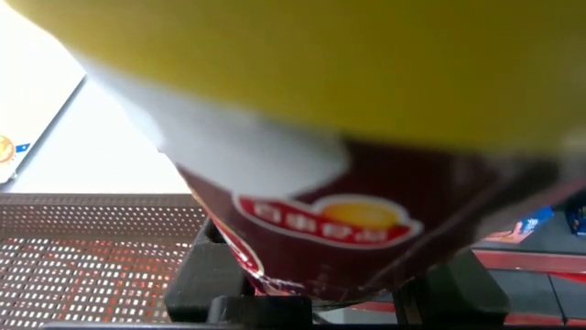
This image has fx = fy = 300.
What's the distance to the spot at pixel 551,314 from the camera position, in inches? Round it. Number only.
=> 35
